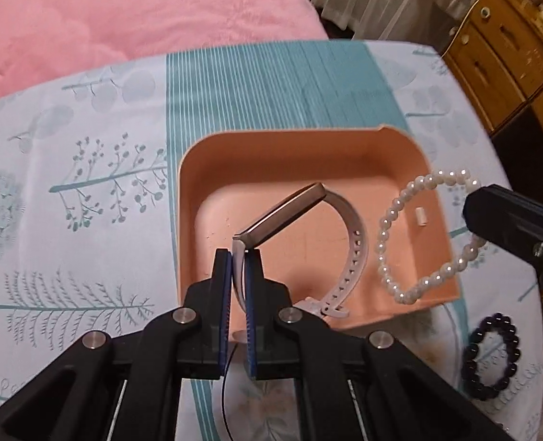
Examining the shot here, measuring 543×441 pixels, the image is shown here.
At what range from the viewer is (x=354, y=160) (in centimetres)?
22.9

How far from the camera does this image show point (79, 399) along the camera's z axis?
0.043 meters

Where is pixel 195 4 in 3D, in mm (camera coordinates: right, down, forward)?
(-143, -424, 454)

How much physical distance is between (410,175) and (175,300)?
0.198 m

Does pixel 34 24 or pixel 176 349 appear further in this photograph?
pixel 34 24

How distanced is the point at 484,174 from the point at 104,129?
15.41 inches

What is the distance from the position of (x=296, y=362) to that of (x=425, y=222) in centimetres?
17.6

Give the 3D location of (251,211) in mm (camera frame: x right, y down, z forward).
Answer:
(-15, -6, 215)

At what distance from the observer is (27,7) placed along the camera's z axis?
16.62 inches

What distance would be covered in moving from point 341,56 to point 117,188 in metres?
0.266

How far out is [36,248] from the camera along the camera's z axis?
181 millimetres

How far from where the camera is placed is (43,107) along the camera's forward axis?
21.6cm

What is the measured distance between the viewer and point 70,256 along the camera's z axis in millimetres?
185

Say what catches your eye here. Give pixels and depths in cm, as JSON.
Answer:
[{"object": "peach tray", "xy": [385, 156], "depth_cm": 22.4}]

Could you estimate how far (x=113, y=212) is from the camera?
200mm

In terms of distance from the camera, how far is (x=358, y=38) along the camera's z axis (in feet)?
3.433

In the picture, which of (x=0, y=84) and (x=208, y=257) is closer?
(x=208, y=257)
